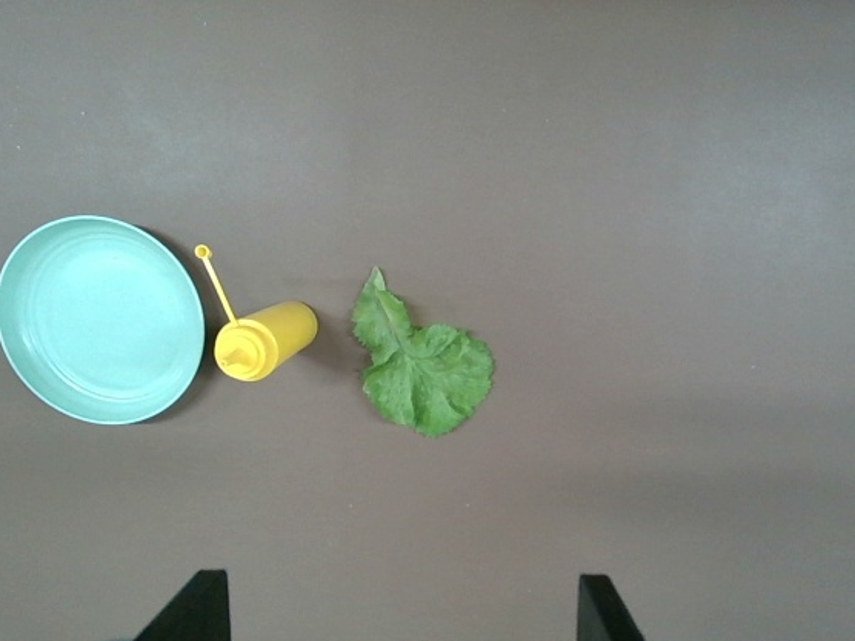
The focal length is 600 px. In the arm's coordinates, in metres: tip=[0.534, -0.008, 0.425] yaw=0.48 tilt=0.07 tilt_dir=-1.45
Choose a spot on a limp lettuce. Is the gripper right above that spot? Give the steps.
Limp lettuce: pixel (423, 365)
Spot straight below the gripper: (443, 357)
Error right in the image: about -0.018 m
Error up in the image: about -0.007 m
Image right, in the arm's axes = (cos(yaw), sin(yaw)) = (cos(0.48), sin(0.48)) = (0.887, 0.462)
Image up, in the arm's axes = (-sin(yaw), cos(yaw)) = (-0.462, 0.887)
Move = error right * image right + error up * image up = -0.018 * (0.887, 0.462) + (-0.007) * (-0.462, 0.887) = (-0.013, -0.015) m
New position = tip + move = (0.534, -0.008) + (-0.013, -0.015) = (0.521, -0.023) m
Length of the move = sqrt((-0.013)^2 + (-0.015)^2) = 0.01985 m
Lined up (within 0.02 m)? 0.01985 < 0.02, so yes
